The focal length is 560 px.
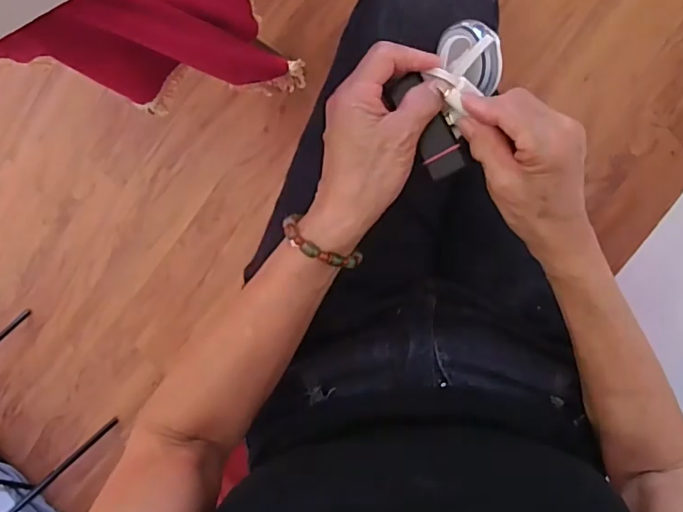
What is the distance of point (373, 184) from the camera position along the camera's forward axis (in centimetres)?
33.2

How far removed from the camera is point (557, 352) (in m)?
0.389

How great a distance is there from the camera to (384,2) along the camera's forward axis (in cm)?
40.2

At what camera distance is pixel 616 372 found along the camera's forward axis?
0.335 m

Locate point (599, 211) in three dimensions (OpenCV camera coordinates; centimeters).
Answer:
(48.4, -8.0, 96.7)

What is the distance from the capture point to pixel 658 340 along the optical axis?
0.662m

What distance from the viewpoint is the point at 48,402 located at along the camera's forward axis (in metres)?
1.176

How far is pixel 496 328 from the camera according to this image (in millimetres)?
405

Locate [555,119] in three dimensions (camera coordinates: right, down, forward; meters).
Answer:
(0.129, -0.080, 0.309)

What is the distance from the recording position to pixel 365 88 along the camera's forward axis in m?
0.328

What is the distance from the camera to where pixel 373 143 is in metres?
0.327

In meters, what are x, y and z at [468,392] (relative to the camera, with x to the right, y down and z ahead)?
(0.088, 0.093, 0.369)
